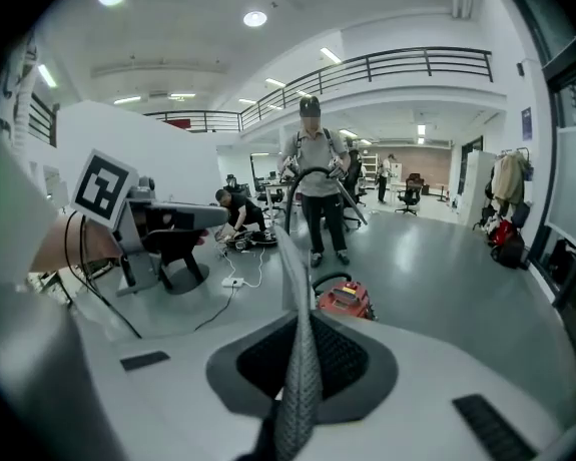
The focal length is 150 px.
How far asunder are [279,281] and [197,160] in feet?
13.549

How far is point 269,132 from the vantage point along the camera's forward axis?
16.561ft

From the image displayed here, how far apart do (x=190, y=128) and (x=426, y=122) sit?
25.703 feet

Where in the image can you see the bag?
(510, 250)

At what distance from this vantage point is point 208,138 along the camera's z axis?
3957 mm

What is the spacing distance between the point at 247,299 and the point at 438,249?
239.8 cm

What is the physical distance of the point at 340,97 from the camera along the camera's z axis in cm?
276.4

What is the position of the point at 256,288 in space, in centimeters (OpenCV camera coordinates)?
(-30.4, 54.9, 138.3)

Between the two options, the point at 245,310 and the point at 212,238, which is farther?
the point at 212,238

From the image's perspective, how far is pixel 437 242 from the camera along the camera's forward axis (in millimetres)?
1589

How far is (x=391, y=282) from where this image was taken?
1.150 m

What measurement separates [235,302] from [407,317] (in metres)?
1.393

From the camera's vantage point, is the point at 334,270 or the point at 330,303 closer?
the point at 330,303

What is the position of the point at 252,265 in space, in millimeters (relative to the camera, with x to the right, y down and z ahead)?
(-423, 411, 1768)

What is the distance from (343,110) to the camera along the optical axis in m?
2.976

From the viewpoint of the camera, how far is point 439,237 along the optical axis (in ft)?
5.596

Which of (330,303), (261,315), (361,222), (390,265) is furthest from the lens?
(361,222)

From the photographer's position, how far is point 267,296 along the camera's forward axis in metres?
1.264
